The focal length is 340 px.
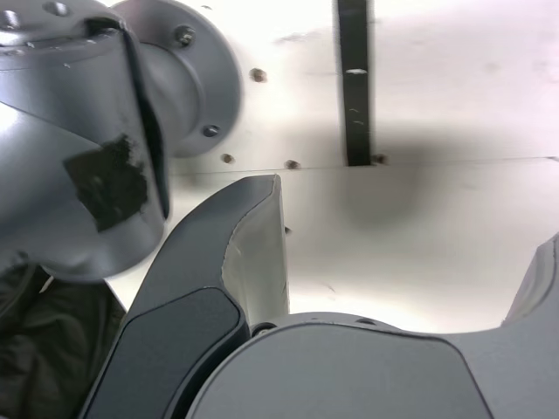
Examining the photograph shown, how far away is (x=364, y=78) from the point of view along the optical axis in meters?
0.213

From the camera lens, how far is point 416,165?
0.243 m

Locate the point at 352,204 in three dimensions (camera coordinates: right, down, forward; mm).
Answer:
(60, -4, 273)

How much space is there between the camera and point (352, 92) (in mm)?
219

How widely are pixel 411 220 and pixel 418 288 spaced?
0.083m

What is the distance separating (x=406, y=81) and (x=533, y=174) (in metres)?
0.113

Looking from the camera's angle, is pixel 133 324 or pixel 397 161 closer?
pixel 133 324

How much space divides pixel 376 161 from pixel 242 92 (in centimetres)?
10.6

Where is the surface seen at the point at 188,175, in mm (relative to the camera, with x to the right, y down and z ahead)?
(-74, -28, 283)

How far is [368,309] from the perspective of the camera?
34.9 cm

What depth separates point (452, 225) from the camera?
0.269 m

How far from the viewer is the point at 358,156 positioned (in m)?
0.247

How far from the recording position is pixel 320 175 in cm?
26.2

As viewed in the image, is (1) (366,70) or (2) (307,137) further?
(2) (307,137)

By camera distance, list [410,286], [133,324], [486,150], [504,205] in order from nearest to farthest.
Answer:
[133,324], [486,150], [504,205], [410,286]

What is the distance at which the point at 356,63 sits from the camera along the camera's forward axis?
0.683ft

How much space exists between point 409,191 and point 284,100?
4.54 inches

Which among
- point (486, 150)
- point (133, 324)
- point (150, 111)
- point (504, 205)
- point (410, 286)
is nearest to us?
point (133, 324)

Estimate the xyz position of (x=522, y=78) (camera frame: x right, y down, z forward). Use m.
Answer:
(0.144, -0.077, 0.198)

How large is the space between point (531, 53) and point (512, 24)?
0.021 meters

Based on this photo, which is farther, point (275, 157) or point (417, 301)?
point (417, 301)

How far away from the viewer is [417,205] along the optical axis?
0.864 feet

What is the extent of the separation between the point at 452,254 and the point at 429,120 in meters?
0.126
